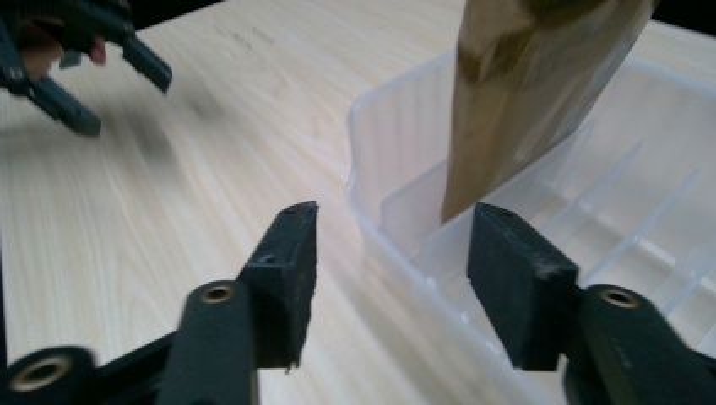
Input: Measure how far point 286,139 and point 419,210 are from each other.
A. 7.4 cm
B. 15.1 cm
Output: B
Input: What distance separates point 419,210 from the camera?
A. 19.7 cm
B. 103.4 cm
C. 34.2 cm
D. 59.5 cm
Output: A
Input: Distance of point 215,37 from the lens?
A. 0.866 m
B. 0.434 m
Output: B
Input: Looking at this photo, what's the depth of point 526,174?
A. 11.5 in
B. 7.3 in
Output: B
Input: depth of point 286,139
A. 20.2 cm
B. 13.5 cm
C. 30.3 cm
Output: C
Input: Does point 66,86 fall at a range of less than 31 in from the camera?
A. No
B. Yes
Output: B
